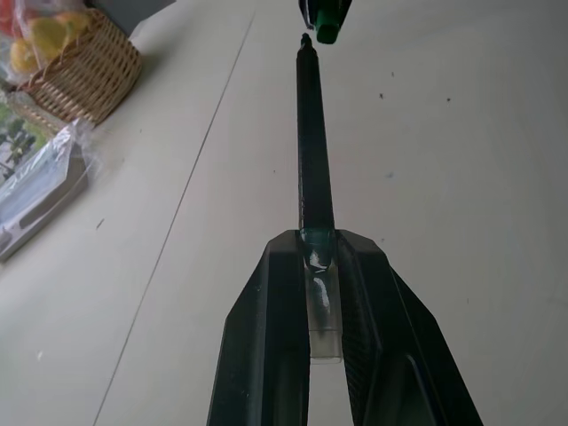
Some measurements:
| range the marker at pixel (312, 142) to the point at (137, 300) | 207 mm. |
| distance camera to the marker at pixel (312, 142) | 112 mm. |
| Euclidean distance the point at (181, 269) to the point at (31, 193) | 311 mm. |
